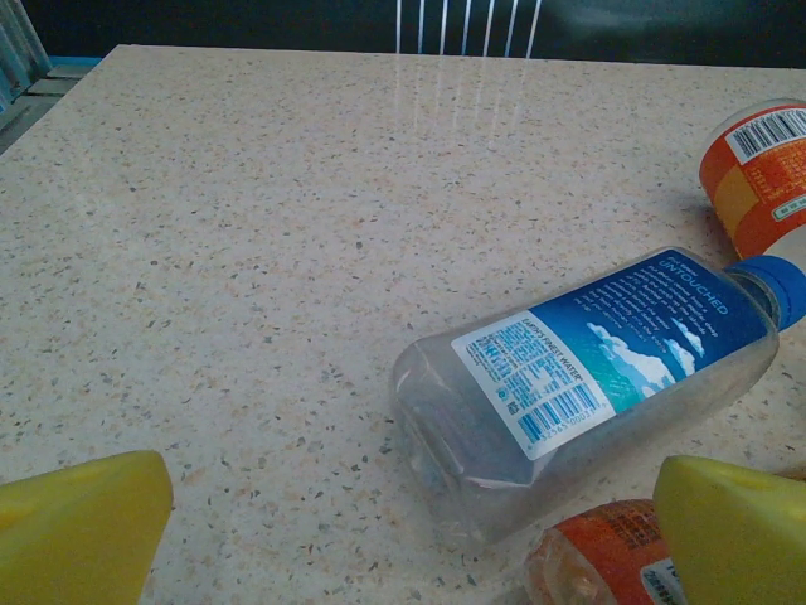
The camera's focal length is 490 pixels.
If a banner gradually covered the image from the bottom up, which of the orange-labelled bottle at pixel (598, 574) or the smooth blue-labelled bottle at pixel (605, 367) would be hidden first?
the orange-labelled bottle
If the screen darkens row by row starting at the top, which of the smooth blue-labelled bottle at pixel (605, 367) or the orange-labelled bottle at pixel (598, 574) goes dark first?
the smooth blue-labelled bottle
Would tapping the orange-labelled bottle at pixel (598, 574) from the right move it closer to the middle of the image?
yes
